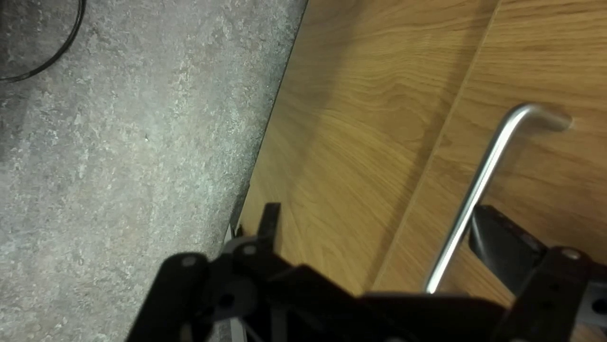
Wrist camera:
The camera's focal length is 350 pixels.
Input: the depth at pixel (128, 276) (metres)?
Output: Looking through the camera, pixel (128, 276) is about 0.942 metres away.
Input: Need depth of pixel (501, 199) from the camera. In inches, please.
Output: The distance from the camera to pixel (501, 199) is 6.9 inches.
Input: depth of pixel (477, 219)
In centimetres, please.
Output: From where the picture was taken, pixel (477, 219) is about 15.1 centimetres away.
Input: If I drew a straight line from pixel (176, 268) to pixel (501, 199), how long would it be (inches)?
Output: The distance of pixel (176, 268) from pixel (501, 199) is about 6.1 inches.
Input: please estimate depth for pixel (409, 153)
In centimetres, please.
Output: From the lens, pixel (409, 153) is about 26.0 centimetres away.
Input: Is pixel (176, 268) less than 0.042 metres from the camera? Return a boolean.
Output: False
